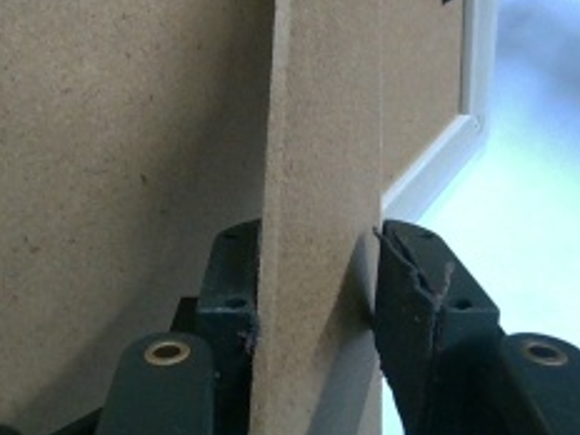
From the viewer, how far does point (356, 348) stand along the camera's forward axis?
0.096m

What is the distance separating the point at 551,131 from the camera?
0.285m

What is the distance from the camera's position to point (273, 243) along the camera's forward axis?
8.0 centimetres

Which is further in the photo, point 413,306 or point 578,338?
point 578,338

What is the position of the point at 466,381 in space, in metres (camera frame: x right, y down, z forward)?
(0.024, 0.023, 0.075)

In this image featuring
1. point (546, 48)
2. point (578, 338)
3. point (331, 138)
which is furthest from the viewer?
point (546, 48)

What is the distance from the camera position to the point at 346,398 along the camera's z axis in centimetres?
9.0

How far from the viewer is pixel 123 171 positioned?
0.136 meters

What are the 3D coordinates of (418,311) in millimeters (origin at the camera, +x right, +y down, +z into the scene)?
(19, 14, 79)

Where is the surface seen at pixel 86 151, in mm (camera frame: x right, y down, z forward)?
(-50, -16, 134)

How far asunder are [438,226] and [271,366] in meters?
0.168

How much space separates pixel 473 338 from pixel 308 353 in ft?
0.079

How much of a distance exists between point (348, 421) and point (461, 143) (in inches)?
7.35

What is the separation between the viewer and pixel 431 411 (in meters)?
0.075

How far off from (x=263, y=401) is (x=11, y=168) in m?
0.085

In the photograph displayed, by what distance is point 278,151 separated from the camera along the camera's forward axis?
0.277 feet

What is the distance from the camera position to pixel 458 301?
7.5 cm

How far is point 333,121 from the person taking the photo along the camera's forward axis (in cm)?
10.1

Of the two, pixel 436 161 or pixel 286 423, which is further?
pixel 436 161

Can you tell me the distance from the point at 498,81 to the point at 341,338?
24.5cm

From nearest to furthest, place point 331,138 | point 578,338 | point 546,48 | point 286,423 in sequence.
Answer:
point 286,423
point 331,138
point 578,338
point 546,48
